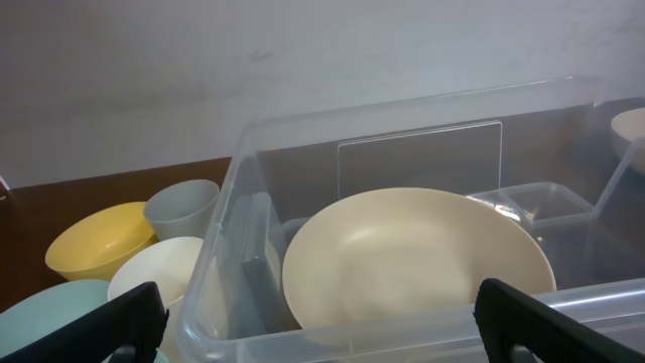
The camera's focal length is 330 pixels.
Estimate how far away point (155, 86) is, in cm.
55.7
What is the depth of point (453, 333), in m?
0.132
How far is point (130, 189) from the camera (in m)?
0.568
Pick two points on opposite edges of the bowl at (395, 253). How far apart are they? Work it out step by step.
True size ≈ 19.5 cm
Edge pixels: (283, 268), (526, 233)
Size in pixels = √((526 - 283)² + (268 - 233)²) = 246 px
